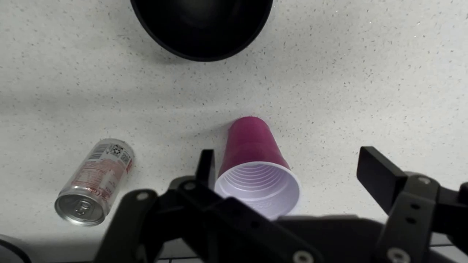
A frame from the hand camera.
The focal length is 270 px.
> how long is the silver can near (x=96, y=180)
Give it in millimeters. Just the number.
113
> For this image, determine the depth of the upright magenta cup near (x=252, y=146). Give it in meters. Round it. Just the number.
0.28
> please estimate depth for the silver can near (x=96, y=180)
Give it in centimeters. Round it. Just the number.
30
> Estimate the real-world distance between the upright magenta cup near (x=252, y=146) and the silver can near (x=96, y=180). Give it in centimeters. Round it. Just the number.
18
